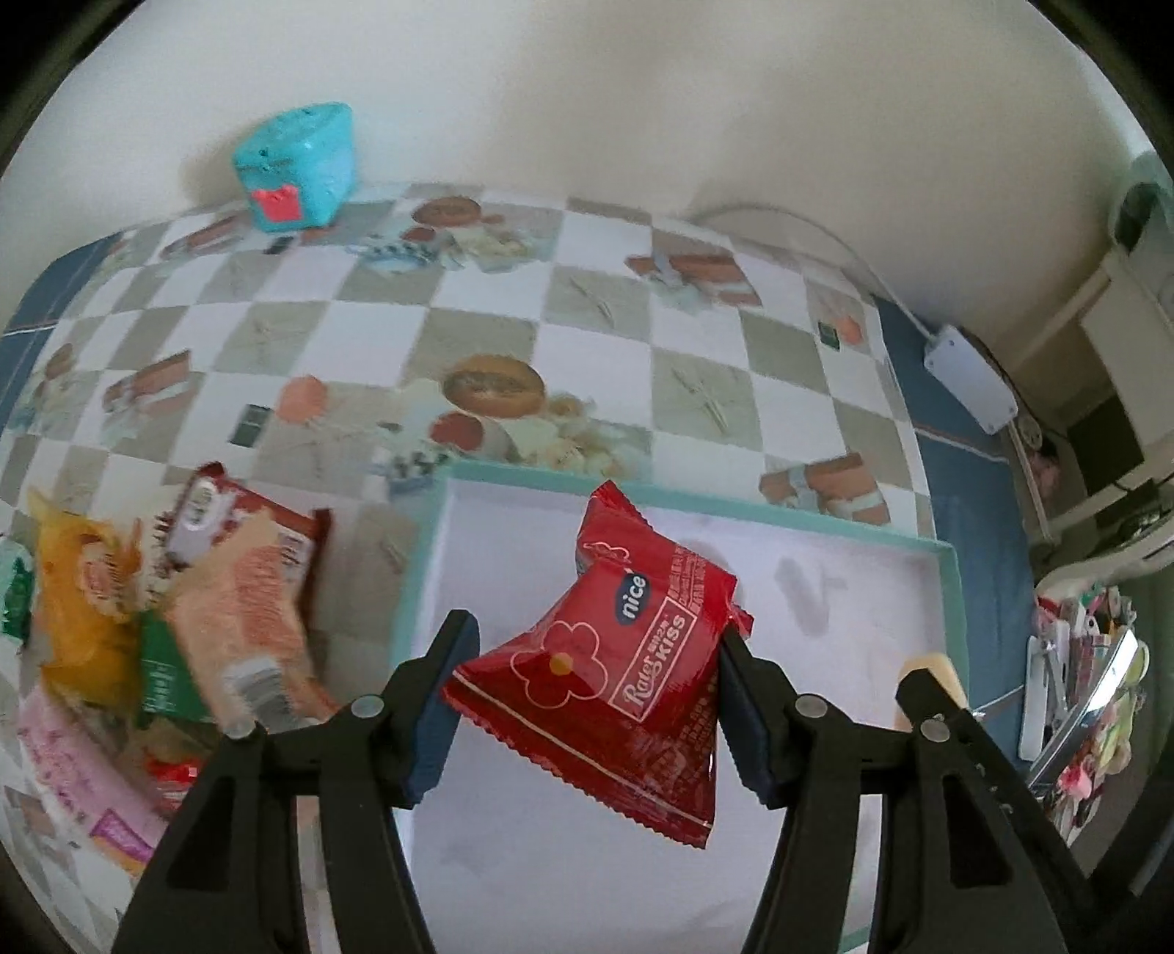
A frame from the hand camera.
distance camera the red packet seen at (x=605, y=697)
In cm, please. Depth: 8 cm.
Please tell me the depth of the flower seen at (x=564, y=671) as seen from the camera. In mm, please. Looks like 85 mm.
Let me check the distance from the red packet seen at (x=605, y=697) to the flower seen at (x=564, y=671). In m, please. Around 0.01 m.
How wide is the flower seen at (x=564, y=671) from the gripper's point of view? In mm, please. Probably around 16 mm.
